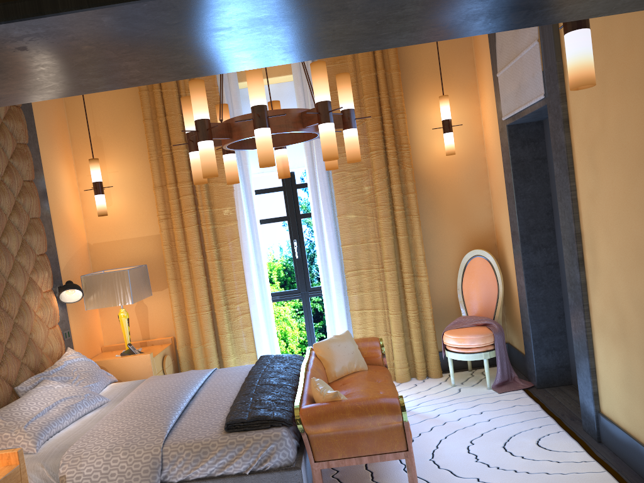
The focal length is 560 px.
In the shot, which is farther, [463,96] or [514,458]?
[463,96]

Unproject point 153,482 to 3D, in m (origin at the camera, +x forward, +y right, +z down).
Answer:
(2.94, -0.89, 1.21)

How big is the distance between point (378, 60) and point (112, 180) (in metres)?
2.76

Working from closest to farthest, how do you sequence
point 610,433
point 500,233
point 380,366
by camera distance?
point 610,433, point 380,366, point 500,233

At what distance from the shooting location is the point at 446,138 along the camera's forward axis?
5018 mm

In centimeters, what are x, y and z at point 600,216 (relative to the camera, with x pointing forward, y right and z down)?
(315, 157, -21)

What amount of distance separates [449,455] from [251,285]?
242 centimetres

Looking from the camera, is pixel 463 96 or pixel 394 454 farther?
pixel 463 96

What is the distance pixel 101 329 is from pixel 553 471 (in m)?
4.19

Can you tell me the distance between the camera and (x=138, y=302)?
5.44 metres

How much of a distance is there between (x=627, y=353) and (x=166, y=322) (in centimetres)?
399

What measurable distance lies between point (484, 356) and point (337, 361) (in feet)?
4.27

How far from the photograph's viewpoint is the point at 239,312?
17.3 ft

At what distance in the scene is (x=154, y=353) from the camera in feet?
16.4

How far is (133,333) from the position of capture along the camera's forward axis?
547 centimetres

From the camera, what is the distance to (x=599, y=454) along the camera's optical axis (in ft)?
11.0

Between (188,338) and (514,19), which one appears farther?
(188,338)

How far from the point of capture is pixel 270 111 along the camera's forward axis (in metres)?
3.11

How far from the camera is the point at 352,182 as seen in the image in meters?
5.15

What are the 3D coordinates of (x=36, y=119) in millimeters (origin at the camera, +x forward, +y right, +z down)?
(4769, -2445, -1146)

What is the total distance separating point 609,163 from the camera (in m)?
2.96

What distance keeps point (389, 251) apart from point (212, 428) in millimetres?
2516

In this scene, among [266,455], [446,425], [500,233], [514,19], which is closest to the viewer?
[514,19]
